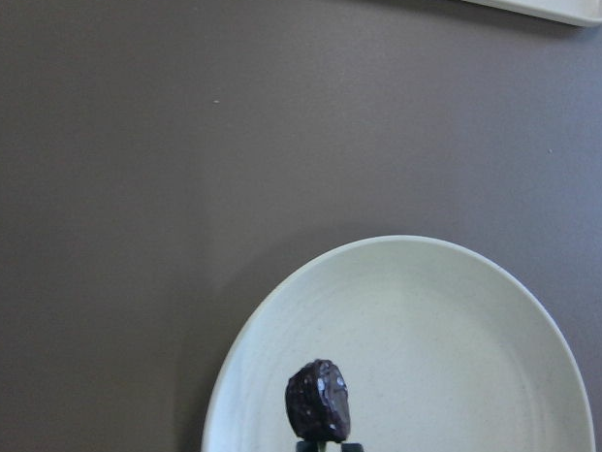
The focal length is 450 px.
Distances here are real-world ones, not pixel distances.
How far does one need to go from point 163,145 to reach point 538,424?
261 millimetres

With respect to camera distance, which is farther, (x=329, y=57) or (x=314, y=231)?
(x=329, y=57)

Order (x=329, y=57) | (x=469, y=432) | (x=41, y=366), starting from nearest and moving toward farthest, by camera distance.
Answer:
(x=41, y=366)
(x=469, y=432)
(x=329, y=57)

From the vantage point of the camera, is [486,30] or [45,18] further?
[486,30]

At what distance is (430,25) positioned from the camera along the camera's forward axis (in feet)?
1.025

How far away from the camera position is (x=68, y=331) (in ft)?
0.716

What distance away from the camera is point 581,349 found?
0.918 feet

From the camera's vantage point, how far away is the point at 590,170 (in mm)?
314

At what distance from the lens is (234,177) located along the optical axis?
0.255 metres

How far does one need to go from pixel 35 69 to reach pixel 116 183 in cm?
7.8

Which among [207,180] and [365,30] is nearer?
[207,180]

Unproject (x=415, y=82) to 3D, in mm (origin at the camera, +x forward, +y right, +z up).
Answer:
(298, 75, 94)

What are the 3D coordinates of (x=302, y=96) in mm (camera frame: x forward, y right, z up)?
(277, 1, 79)

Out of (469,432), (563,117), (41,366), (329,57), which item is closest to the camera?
(41,366)

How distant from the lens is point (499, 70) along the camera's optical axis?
0.317 meters

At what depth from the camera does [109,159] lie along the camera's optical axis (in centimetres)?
24.2

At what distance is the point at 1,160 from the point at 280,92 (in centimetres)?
15.6

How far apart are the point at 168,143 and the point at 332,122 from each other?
0.324 ft

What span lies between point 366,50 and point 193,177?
14.2 cm

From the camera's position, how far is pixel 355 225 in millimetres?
265

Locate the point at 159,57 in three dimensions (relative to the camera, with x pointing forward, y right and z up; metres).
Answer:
(0.262, -0.082, 0.098)

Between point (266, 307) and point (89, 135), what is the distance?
0.134 metres

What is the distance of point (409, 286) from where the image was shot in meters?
0.256
